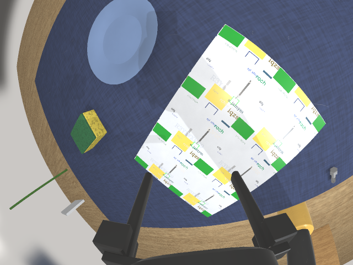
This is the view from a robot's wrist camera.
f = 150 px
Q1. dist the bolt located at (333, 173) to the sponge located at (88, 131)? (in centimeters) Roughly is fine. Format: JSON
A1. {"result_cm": 48}

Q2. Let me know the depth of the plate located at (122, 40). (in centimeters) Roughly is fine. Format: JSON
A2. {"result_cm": 21}

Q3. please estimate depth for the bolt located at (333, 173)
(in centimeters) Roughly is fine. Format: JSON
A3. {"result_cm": 14}

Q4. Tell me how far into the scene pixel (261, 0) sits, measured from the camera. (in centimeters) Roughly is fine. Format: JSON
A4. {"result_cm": 12}

